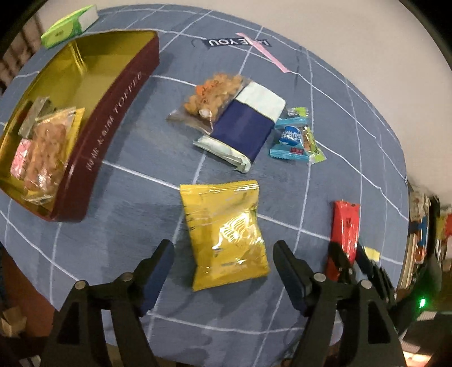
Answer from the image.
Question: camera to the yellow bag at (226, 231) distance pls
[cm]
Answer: 14.0

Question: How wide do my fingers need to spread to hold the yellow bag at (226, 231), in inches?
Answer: 2.3

